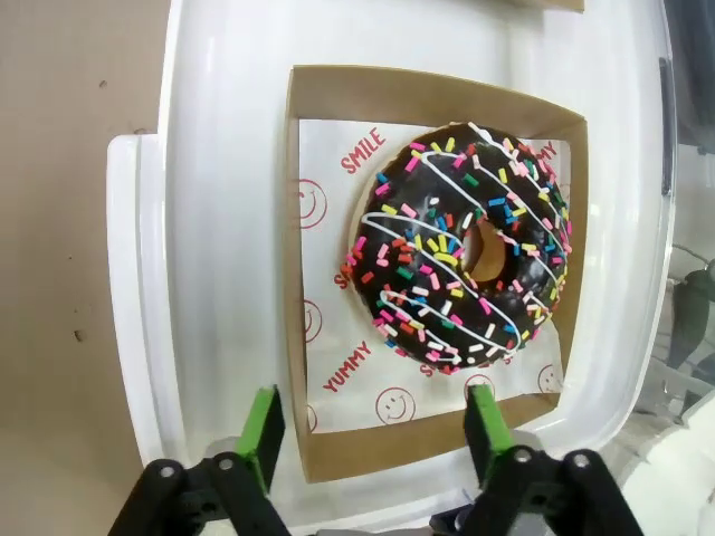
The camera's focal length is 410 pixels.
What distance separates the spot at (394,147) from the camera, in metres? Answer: Around 0.144 metres.
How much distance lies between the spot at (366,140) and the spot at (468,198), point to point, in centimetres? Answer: approx 4.2 centimetres
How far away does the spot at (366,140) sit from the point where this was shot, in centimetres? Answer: About 14.1 centimetres.
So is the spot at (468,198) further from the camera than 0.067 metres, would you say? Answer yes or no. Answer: Yes
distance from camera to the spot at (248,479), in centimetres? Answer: Somewhere near 8.8 centimetres.
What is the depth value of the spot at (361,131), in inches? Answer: Roughly 5.5 inches from the viewpoint.
